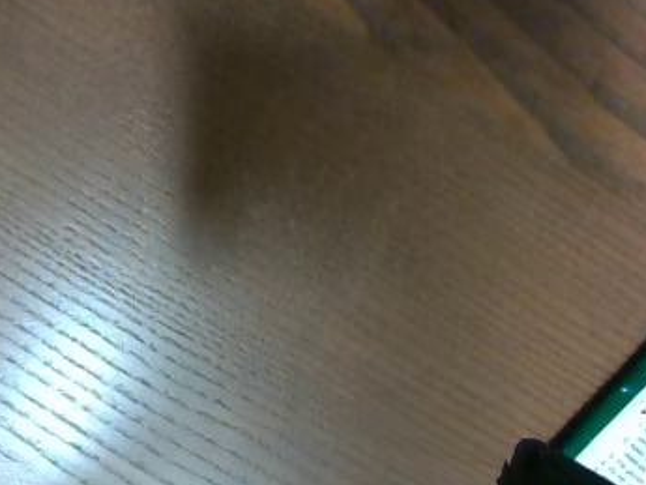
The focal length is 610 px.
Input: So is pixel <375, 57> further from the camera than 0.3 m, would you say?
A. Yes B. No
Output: B
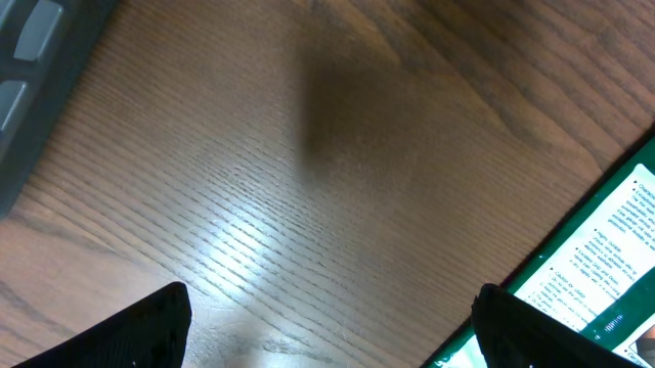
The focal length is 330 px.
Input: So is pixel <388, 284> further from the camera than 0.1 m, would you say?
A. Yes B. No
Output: A
